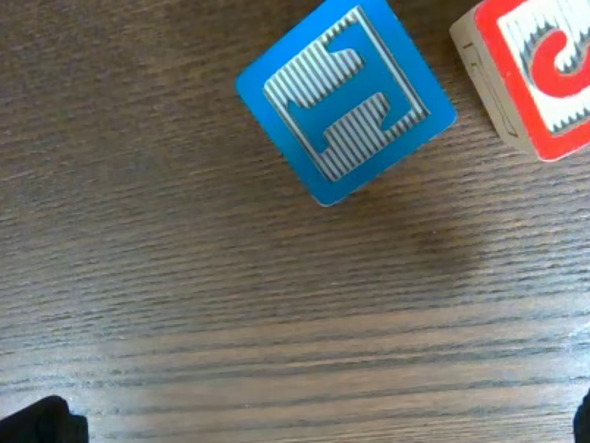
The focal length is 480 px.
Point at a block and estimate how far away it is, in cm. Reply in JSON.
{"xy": [342, 93], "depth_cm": 8.7}
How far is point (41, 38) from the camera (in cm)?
12.1
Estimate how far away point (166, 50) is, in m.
0.117
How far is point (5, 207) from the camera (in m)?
0.138
